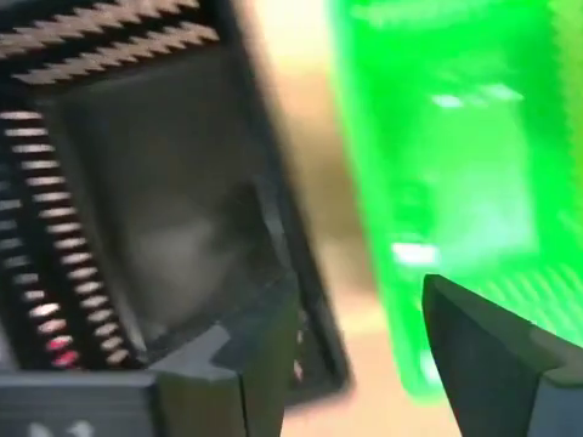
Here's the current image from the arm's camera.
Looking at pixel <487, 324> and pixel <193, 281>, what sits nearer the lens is pixel <487, 324>.
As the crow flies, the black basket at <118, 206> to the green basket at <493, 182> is 25.0 centimetres.
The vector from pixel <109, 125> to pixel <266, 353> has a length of 25.4 centimetres.
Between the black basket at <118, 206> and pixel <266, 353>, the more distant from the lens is the black basket at <118, 206>.
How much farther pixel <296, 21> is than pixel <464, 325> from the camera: 17.0 centimetres.
